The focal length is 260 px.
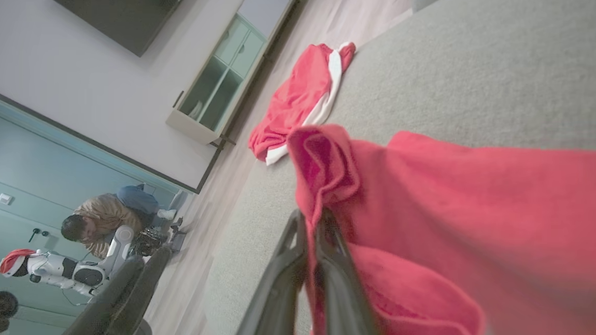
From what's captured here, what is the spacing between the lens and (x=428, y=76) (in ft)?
0.731

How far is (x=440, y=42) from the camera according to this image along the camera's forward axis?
9.34 inches

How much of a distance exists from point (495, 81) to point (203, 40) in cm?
255.4

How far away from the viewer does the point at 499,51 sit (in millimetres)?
178

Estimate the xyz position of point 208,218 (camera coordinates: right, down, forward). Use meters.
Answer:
(-0.617, 0.355, 1.758)

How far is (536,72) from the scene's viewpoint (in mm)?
148

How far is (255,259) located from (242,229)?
8.6cm

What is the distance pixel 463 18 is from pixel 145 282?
33.9 centimetres

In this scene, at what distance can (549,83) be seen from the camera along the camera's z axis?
0.138 m

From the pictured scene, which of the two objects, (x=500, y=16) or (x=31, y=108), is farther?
(x=31, y=108)

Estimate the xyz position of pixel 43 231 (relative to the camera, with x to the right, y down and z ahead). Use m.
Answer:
(-2.207, 0.546, 2.162)

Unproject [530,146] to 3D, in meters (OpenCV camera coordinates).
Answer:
(0.123, -0.011, 0.129)

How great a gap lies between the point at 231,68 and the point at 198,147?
721mm

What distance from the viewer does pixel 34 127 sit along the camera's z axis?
6.465 ft

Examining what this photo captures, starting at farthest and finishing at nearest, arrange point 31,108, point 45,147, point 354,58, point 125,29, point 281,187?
point 45,147, point 125,29, point 31,108, point 354,58, point 281,187

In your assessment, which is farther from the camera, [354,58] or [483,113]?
[354,58]

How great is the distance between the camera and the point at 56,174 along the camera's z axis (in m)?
2.235

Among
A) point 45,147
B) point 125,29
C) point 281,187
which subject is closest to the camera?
point 281,187

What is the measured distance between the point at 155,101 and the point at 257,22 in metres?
1.088

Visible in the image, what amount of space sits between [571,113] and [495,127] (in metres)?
0.035

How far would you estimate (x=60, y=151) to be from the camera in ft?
7.397

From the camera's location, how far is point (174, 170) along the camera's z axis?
2157 mm

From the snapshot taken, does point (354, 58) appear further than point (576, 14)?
Yes
